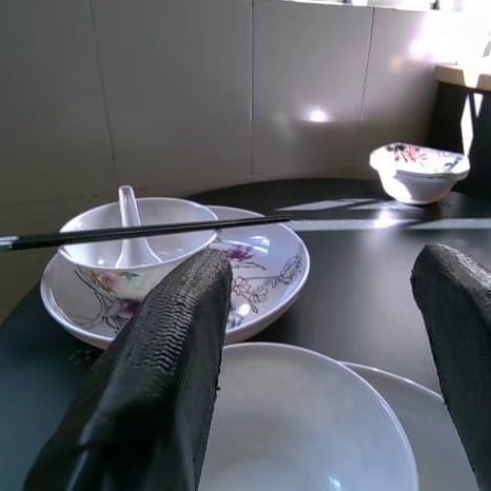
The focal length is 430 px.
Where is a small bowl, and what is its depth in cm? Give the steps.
Pixel: (417, 175)
Endpoints: (373, 167), (455, 182)
Size in the image = sqrt((455 - 373)^2 + (182 - 167)^2) = 83 px
Actual size ≈ 11.0 cm
Depth = focal length * actual size / size in the image = 430 * 11.0 / 83 = 57.0 cm
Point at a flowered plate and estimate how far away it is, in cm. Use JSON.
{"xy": [268, 254], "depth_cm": 40.8}
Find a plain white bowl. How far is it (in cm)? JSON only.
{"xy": [300, 425], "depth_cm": 23.3}
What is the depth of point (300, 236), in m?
0.49
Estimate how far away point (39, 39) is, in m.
0.46
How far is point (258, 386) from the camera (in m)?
0.23
